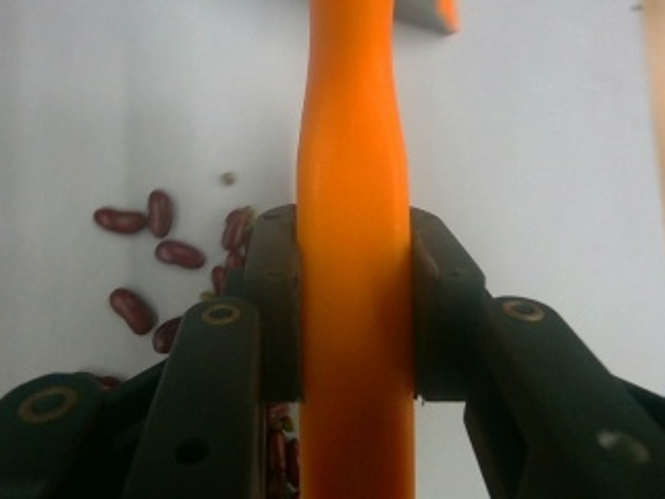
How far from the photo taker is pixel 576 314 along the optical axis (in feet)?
0.836

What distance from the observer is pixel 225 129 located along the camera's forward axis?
166 mm

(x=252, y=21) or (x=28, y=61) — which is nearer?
(x=28, y=61)

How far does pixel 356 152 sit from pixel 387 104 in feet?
0.035

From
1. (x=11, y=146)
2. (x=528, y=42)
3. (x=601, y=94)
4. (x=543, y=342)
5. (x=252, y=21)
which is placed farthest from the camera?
(x=601, y=94)

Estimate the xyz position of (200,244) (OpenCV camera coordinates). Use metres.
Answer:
(-0.047, -0.002, 0.159)

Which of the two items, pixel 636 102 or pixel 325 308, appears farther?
pixel 636 102

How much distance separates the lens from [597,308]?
0.868ft

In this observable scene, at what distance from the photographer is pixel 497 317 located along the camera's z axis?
6.9 centimetres

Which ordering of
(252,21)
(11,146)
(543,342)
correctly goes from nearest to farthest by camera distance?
(543,342) < (11,146) < (252,21)

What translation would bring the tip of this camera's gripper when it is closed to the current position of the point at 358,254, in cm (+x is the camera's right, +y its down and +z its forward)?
(0.1, -0.6, -4.1)

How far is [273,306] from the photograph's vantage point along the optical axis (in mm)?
70

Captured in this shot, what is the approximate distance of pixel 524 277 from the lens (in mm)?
237

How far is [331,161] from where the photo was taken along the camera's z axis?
0.237ft

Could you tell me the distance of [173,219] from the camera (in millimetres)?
155

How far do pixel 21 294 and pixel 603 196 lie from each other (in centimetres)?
29.6

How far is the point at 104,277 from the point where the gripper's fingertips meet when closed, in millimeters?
83

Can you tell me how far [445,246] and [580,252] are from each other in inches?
8.52

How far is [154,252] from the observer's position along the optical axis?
0.493 ft

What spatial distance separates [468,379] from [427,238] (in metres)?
0.025

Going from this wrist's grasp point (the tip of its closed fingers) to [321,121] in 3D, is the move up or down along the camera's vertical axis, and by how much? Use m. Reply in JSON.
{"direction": "up", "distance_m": 0.027}

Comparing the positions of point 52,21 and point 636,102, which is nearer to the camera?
point 52,21

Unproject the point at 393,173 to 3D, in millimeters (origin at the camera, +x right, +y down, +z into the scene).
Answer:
(10, -12, 74)

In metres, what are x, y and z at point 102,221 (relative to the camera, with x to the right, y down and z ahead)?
(-0.074, -0.009, 0.142)

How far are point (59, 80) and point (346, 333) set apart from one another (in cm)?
13.2

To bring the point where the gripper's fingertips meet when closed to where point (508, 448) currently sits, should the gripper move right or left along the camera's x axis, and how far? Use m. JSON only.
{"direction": "right", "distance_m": 0.021}

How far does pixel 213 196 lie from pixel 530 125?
0.179 meters
